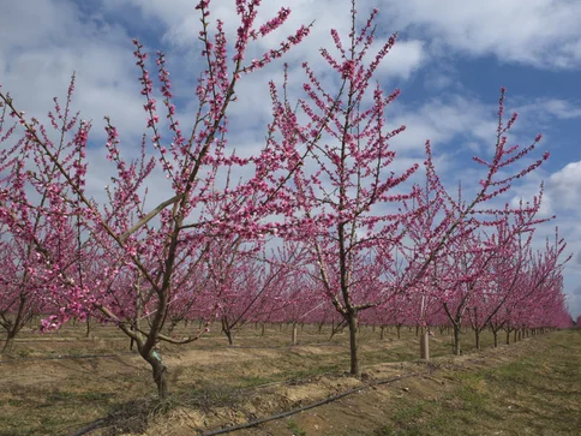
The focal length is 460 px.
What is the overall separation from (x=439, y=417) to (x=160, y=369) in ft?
17.5

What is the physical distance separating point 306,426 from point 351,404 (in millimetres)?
1603

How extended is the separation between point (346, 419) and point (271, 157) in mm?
4825

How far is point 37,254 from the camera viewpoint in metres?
5.21

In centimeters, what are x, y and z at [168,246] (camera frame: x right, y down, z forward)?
(-156, 37, 600)

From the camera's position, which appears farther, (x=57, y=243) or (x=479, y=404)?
(x=479, y=404)

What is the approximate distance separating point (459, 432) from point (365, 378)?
2670mm

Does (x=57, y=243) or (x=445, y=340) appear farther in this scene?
(x=445, y=340)

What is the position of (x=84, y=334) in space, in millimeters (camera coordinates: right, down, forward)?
(-10578, 5998, 24197)

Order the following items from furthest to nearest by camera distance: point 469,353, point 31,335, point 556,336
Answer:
point 556,336 → point 31,335 → point 469,353

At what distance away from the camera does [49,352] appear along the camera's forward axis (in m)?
16.0

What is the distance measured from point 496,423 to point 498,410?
4.46 ft

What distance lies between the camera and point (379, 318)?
1224 inches

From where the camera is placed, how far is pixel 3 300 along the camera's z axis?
19.5 m

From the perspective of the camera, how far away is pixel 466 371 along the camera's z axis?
1373 cm

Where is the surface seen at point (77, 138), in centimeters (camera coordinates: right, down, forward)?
(-236, -88, 520)

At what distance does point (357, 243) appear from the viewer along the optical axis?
9.25 m

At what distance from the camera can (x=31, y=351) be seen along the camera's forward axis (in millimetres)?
15678

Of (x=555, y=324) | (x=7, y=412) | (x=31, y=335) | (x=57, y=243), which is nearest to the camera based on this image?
(x=57, y=243)

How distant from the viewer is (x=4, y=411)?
9180 millimetres

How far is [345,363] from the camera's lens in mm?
17835

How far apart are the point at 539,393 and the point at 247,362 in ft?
31.1

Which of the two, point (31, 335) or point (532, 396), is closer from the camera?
point (532, 396)
